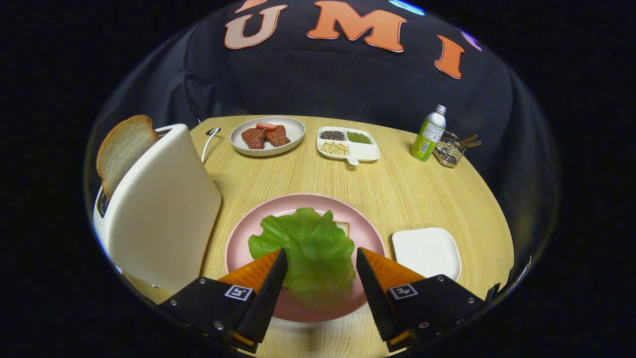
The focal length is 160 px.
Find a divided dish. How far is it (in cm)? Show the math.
Position in the image: (367, 151)
Opposite edges: (316, 140), (379, 151)
Size in the image = √((379 - 316)² + (151 - 140)²) = 64 px
True size ≈ 16.5 cm
Distance = focal length · true size / size in the image = 160 · 16.5 / 64 = 41.2 cm
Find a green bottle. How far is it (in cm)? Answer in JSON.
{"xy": [428, 134], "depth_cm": 36.2}
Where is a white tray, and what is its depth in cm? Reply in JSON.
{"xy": [427, 251], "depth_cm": 20.9}
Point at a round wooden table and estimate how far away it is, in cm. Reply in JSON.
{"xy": [407, 199], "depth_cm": 30.3}
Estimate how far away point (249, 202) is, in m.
0.25
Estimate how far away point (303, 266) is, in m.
0.14
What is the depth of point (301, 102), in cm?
60.4
